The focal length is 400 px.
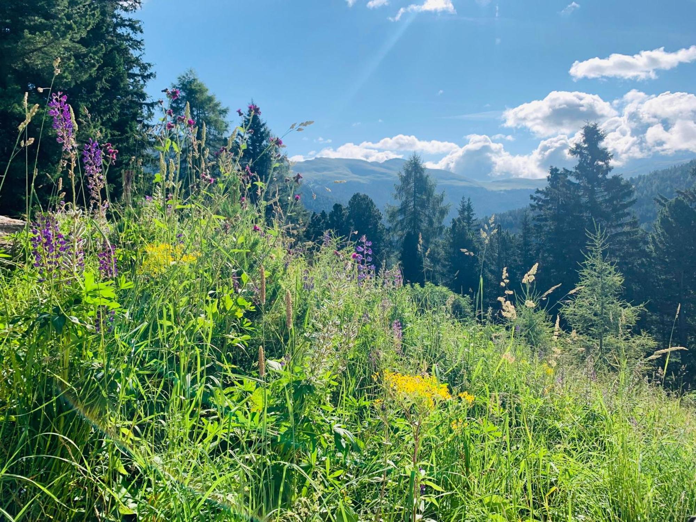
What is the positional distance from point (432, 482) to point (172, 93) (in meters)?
3.49

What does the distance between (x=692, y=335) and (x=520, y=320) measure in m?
23.8

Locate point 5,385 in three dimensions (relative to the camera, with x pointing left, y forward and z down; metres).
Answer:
(1.16, 1.35, 0.42)

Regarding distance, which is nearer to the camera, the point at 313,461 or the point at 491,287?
the point at 313,461

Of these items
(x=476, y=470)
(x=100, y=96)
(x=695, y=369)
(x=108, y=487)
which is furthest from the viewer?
(x=695, y=369)

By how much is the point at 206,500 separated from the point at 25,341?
0.86 meters

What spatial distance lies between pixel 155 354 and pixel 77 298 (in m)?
0.52

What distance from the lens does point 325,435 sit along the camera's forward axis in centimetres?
155

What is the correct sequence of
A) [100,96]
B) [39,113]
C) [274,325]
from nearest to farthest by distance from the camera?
[274,325]
[39,113]
[100,96]

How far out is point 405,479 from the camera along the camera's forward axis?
5.41 feet

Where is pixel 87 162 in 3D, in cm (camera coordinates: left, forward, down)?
(136, 210, -52)

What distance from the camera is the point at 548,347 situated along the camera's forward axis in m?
5.44

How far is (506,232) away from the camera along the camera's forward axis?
40.8 m

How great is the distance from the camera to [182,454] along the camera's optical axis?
136 cm

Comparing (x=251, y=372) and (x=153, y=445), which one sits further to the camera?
(x=251, y=372)

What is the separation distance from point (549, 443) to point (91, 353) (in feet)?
8.46

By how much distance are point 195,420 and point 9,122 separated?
12254mm

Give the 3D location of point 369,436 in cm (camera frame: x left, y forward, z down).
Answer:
(-10, 185, 81)

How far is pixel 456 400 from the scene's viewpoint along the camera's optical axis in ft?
7.32

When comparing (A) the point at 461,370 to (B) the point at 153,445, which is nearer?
(B) the point at 153,445

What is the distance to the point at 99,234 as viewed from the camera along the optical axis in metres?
2.29

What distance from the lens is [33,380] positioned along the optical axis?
1.35 meters

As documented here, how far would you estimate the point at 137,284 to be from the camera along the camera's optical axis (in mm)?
1808
